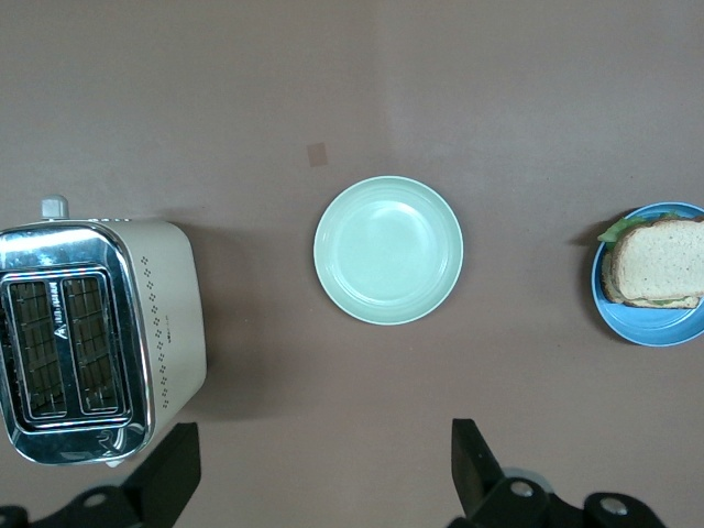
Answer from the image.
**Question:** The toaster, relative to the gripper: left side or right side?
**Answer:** left

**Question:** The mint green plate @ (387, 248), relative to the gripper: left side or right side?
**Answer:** right

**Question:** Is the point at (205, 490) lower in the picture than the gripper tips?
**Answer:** yes

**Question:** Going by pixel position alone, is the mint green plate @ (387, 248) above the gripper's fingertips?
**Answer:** yes

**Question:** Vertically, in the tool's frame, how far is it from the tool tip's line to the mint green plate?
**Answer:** up by 5.3 centimetres

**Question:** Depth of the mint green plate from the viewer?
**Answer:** approximately 58.6 centimetres

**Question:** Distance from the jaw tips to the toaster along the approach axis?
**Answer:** approximately 27.6 centimetres

